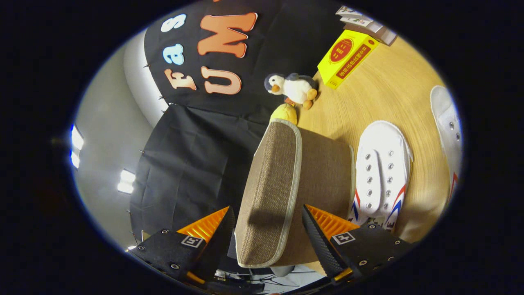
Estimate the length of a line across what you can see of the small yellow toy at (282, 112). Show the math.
Actual size ≈ 10.6 cm
Opposite edges: (273, 111), (297, 115)
Size in the image = sqrt((297 - 273)^2 + (115 - 111)^2) = 24 px
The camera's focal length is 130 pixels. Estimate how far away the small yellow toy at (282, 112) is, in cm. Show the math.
Depth = focal length * actual size / size in the image = 130 * 10.6 / 24 = 57.4 cm
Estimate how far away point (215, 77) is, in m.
0.737
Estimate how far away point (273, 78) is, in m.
0.442
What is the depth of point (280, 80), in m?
0.440
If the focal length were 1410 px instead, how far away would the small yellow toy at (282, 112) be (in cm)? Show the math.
Depth = focal length * actual size / size in the image = 1410 * 10.6 / 24 = 622.8 cm
